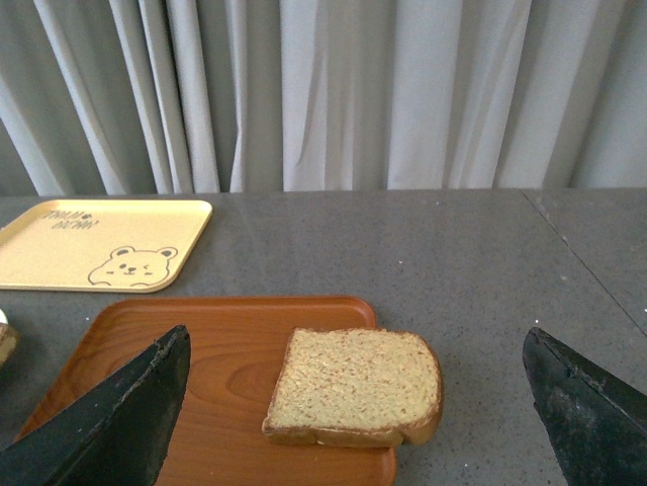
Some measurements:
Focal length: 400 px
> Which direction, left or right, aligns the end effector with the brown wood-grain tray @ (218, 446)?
Left, I think.
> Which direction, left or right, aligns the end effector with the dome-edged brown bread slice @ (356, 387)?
Right, I think.
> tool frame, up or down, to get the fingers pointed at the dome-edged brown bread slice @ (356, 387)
Shift down.
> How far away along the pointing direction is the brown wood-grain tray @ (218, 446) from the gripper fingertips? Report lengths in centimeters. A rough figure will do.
Close to 12 cm.
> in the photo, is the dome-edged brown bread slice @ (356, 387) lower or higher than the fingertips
In the photo, the dome-edged brown bread slice @ (356, 387) appears lower than the fingertips.
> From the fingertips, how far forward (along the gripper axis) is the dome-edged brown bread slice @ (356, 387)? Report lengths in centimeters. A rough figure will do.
Approx. 16 cm.
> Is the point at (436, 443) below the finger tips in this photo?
Yes.
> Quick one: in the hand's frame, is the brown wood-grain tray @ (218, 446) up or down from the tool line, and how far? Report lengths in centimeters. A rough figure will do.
It's 23 cm down in the gripper's frame.
